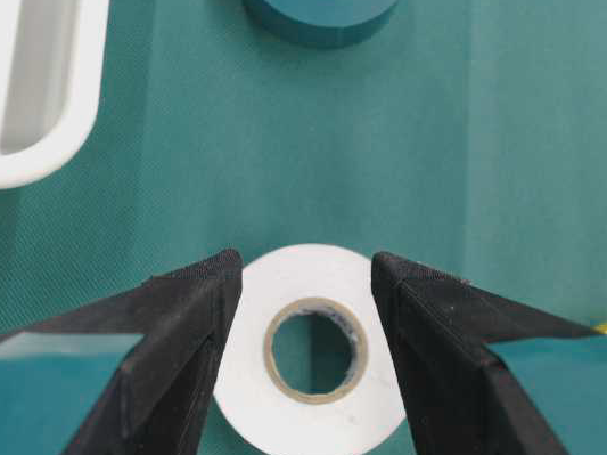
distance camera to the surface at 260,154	28.9 centimetres
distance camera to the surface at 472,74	30.9 centimetres
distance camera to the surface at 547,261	29.1 centimetres
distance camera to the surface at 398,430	26.8 centimetres
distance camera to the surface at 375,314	26.0 centimetres
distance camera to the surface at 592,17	32.4 centimetres
